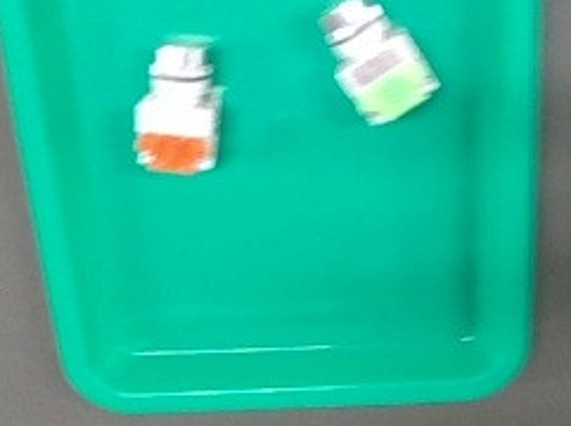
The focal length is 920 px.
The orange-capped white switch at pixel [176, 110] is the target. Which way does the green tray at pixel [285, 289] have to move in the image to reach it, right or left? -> left
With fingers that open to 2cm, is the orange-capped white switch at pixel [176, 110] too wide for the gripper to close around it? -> yes
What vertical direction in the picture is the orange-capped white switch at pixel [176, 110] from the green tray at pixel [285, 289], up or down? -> up
